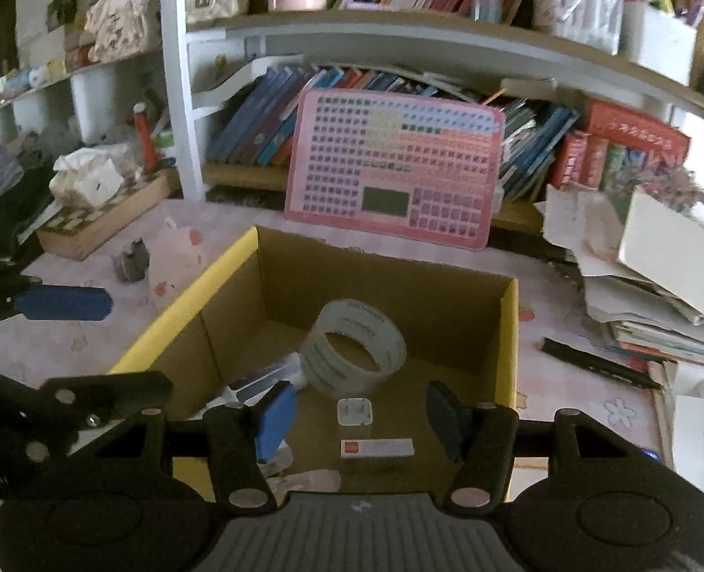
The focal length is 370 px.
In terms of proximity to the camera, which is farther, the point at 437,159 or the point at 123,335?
the point at 437,159

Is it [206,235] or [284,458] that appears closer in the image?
[284,458]

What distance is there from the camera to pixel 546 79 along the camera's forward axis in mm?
521

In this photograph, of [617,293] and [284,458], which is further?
[617,293]

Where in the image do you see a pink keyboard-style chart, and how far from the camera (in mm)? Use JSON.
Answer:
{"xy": [394, 167], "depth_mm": 528}

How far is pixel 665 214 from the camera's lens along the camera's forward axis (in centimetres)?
34.0

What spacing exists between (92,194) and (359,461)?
0.60m

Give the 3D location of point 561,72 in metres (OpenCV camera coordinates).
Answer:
(0.381, -0.396, 0.533)

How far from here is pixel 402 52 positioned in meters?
0.61

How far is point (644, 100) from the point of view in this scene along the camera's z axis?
20.79 inches

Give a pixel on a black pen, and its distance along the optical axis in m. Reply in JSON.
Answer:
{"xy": [598, 364], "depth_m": 0.338}

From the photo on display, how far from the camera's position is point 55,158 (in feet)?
1.88

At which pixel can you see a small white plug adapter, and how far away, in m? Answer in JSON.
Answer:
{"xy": [355, 411], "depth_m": 0.279}

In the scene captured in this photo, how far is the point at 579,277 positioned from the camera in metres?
0.47

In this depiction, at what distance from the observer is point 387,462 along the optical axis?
26.9 centimetres

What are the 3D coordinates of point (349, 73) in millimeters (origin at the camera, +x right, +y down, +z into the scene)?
(-5, -339, 535)

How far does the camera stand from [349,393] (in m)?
0.29

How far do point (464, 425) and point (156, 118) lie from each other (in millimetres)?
836

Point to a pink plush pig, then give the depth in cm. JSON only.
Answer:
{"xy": [174, 257], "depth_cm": 39.0}

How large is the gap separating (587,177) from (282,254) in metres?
0.53

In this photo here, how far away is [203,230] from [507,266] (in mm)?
458

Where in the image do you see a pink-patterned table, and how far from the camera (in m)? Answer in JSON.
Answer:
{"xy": [573, 392], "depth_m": 0.324}

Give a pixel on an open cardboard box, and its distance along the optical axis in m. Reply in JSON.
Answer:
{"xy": [509, 347], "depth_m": 0.225}
